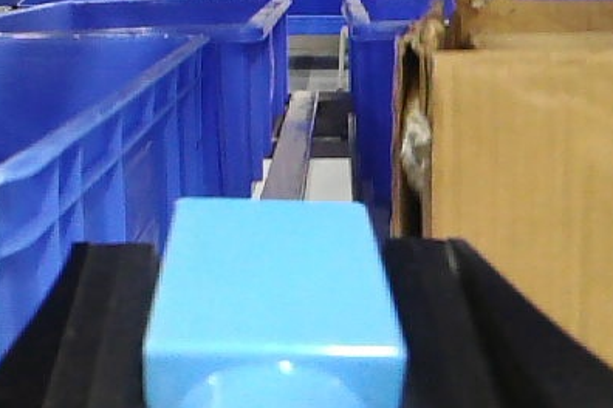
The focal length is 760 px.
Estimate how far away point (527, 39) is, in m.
0.614
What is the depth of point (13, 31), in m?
0.956
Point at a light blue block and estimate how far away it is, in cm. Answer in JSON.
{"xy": [276, 350], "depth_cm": 8.6}
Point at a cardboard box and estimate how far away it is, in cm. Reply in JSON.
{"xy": [593, 159], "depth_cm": 34.3}
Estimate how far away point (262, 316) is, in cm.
9.1
